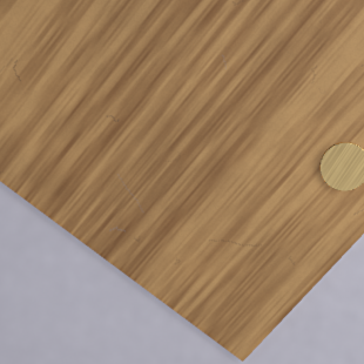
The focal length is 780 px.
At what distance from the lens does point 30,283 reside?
15.71 inches

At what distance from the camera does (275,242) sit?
37.7 cm

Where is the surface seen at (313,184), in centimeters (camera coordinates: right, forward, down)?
(6.2, 36.6, 0.1)

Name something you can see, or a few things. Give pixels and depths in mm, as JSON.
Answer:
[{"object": "coin", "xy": [344, 166], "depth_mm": 360}]

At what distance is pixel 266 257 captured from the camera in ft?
1.25

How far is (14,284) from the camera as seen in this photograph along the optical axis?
0.40 m

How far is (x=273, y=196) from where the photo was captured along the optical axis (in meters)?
0.37

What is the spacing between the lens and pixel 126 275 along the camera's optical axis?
0.39 meters

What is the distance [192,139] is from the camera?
366 mm

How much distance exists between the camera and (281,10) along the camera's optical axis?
0.34 meters
